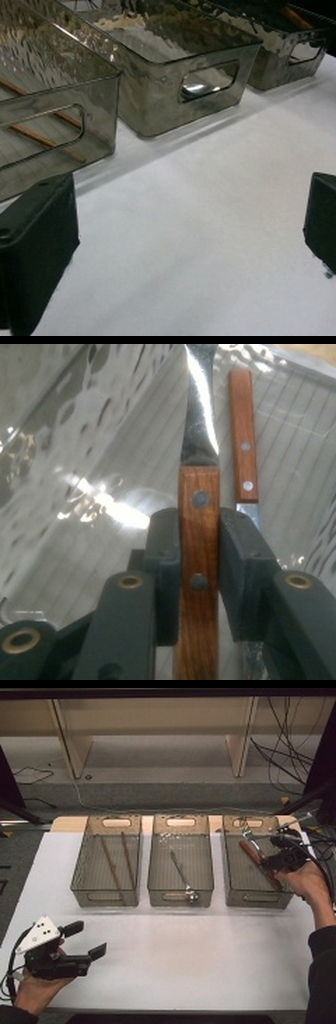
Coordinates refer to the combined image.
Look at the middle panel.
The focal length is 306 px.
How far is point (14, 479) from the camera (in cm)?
13.8
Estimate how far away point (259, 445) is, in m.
0.208
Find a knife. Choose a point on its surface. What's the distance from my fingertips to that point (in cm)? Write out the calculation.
Where the fingertips would meet: at (194, 529), depth ≈ 11.2 cm
Knife: at (196, 518), depth ≈ 8.3 cm
Forward = object depth - fingertip depth = 8.3 - 11.2 = -2.9 cm
Right of the fingertips ≈ -0.2 cm
Down from the fingertips ≈ -0.5 cm
Distance = √(forward² + right² + down²) = √((-2.9)² + (-0.2)² + (-0.5)²) = 2.9 cm
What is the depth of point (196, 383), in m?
0.084
